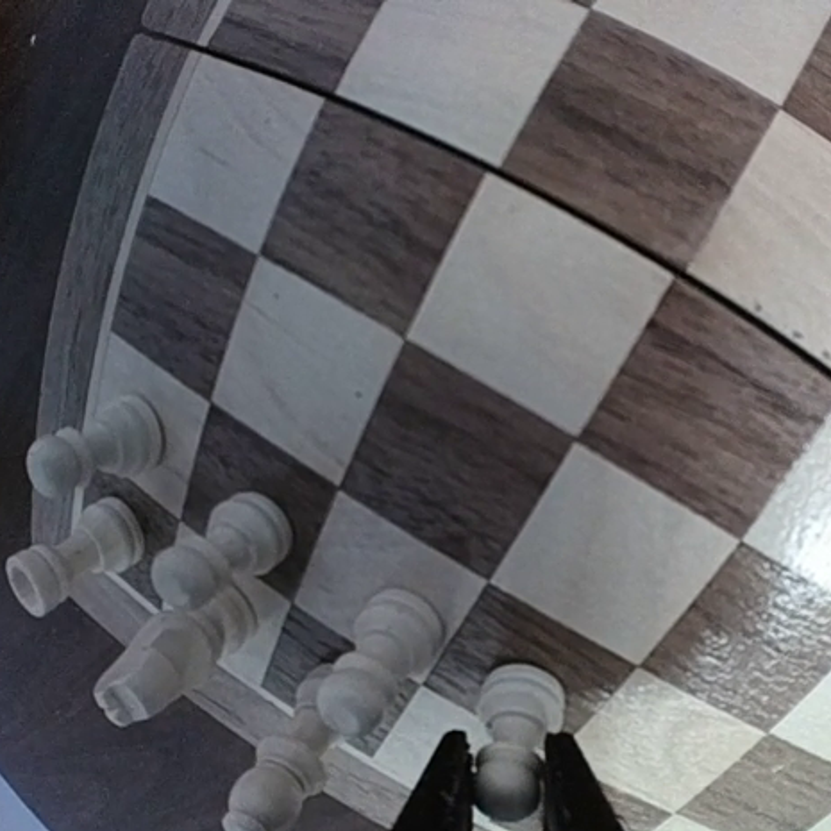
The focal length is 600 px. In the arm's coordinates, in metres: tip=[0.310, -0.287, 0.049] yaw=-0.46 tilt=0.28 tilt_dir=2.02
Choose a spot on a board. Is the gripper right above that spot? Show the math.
Board: pixel (631, 358)
Spot straight below the gripper: (511, 759)
Offset right in the picture: about 0.015 m
Offset up in the picture: about 0.065 m
Picture right, in the arm's axes = (cos(yaw), sin(yaw)) = (cos(-0.46), sin(-0.46)) = (0.896, -0.444)
Picture up, in the arm's axes = (-sin(yaw), cos(yaw)) = (0.444, 0.896)
Move = offset right * picture right + offset up * picture up = 0.015 * (0.896, -0.444) + 0.065 * (0.444, 0.896) = (0.042, 0.052) m
New position = tip + move = (0.310, -0.287) + (0.042, 0.052) = (0.352, -0.235) m
Distance to move = sqrt(0.042^2 + 0.052^2) = 0.067 m
Lined up (within 0.02 m)? 0.067 >= 0.02, so no
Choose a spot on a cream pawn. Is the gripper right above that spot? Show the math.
Cream pawn: pixel (517, 706)
Spot straight below the gripper: (511, 759)
Offset right in the picture: about -0.001 m
Offset up in the picture: about 0.006 m
Picture right, in the arm's axes = (cos(yaw), sin(yaw)) = (cos(-0.46), sin(-0.46)) = (0.896, -0.444)
Picture up, in the arm's axes = (-sin(yaw), cos(yaw)) = (0.444, 0.896)
Move = offset right * picture right + offset up * picture up = -0.001 * (0.896, -0.444) + 0.006 * (0.444, 0.896) = (0.002, 0.006) m
New position = tip + move = (0.310, -0.287) + (0.002, 0.006) = (0.312, -0.281) m
Distance to move = sqrt(0.002^2 + 0.006^2) = 0.006 m
Lined up (within 0.02 m)? 0.006 < 0.02, so yes
